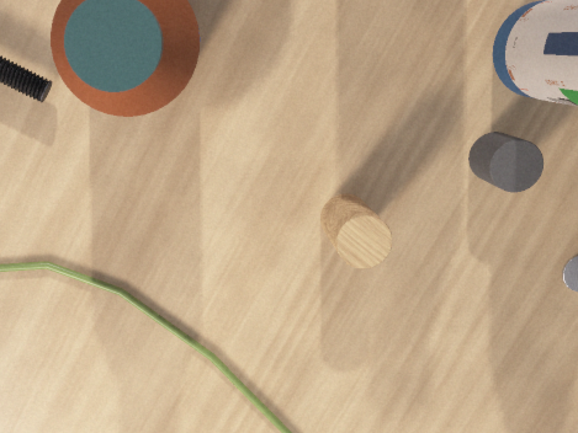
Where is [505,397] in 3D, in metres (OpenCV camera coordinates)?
(0.117, 0.099, 0.408)

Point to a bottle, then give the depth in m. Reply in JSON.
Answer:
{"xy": [125, 39], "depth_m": 0.215}

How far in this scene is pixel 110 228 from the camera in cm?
35.7

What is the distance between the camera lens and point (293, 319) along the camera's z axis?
38.2 cm

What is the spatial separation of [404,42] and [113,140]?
0.149 m

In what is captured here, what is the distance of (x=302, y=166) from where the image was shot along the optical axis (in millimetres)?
362

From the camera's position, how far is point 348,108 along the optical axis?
0.358 m

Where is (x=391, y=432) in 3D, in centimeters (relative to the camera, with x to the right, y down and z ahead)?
(5.5, 11.9, 40.5)

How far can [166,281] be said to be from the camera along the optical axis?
368mm

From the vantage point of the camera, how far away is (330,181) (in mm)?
366

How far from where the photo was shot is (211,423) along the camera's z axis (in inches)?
15.39

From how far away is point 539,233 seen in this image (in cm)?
38.6

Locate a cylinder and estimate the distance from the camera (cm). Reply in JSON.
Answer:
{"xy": [355, 231], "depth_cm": 32.6}

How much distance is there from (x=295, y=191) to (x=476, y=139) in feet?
0.306
